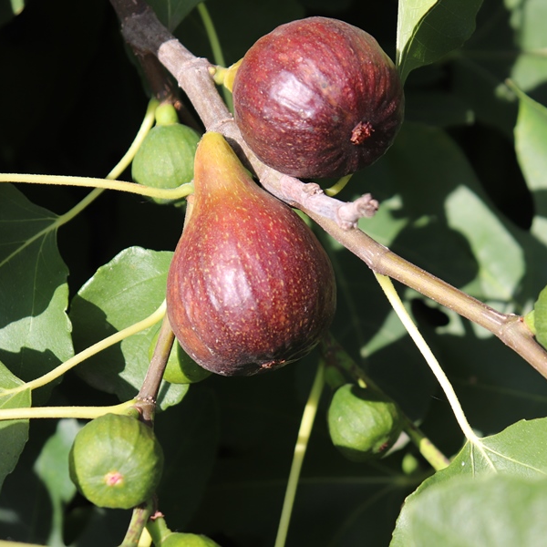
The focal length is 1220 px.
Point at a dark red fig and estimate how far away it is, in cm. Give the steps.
Position in the image: (244, 273)
Edge pixels: (211, 132), (266, 369)
Size in the image = sqrt((266 - 211)^2 + (369 - 132)^2) = 243 px
Actual size: about 6.4 cm
Distance from the camera = focal length * actual size / size in the image = 1220 * 6.4 / 243 = 32.1 cm
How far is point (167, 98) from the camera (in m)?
0.390
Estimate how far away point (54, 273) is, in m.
0.377
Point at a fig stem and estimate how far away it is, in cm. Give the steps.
Position in the image: (428, 357)
Edge pixels: (380, 273), (477, 443)
Size in the image = sqrt((477 - 380)^2 + (443 - 273)^2) = 196 px
Actual size: about 5.3 cm
Distance from the camera = focal length * actual size / size in the image = 1220 * 5.3 / 196 = 33.0 cm
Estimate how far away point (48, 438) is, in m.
0.428
